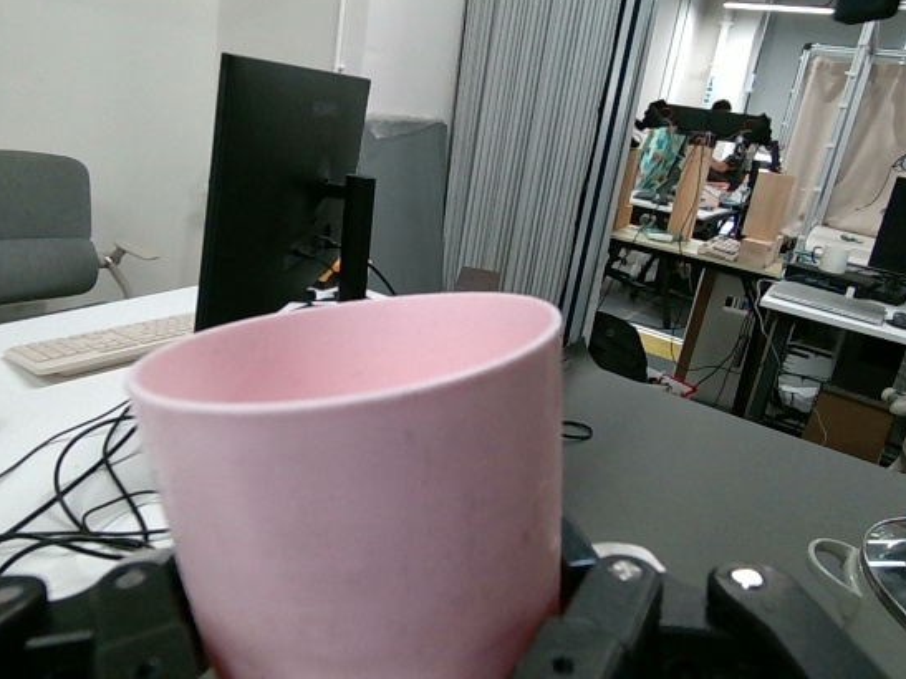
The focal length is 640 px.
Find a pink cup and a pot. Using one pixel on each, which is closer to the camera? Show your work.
Pink cup: at (355, 456), depth: about 7.8 cm
Pot: at (895, 587), depth: about 48.0 cm
Depths: 7.8 < 48.0
Closer: pink cup
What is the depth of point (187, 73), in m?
2.386
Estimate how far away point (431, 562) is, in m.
0.084
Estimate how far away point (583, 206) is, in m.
1.199
